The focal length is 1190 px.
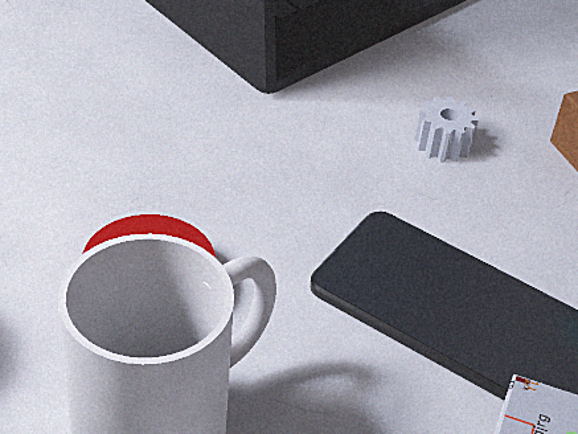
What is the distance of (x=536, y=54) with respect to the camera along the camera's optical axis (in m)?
0.780

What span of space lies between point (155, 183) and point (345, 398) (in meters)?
0.176

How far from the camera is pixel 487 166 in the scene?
0.697 metres

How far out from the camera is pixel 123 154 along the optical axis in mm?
680

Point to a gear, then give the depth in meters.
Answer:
(446,129), 0.683 meters

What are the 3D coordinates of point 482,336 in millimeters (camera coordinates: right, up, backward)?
(97, -60, -591)

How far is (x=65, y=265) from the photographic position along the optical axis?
0.616 m

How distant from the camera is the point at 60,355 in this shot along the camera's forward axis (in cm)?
57.4

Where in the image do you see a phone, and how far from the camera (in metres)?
[460,310], 0.603 metres

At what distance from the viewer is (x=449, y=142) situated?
2.253ft

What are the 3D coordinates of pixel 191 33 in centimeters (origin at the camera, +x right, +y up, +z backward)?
(-6.2, 11.6, -75.9)

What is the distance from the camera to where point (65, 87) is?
71.8 centimetres

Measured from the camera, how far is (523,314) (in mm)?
604
